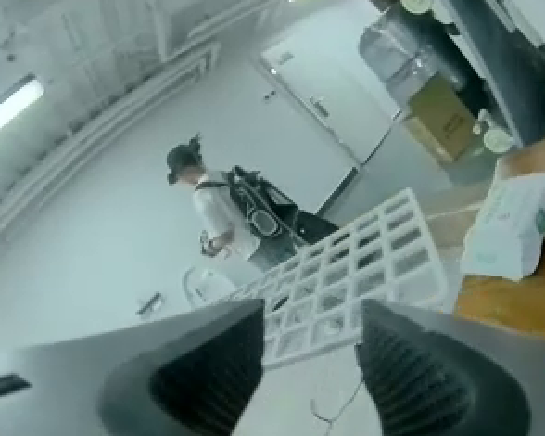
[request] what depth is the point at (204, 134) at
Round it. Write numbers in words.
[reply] two hundred ninety-six centimetres
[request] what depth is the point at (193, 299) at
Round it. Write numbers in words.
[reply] two hundred fifty-nine centimetres
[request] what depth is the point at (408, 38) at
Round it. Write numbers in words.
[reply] one hundred sixty-one centimetres
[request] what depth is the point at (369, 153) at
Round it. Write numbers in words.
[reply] three hundred forty-two centimetres
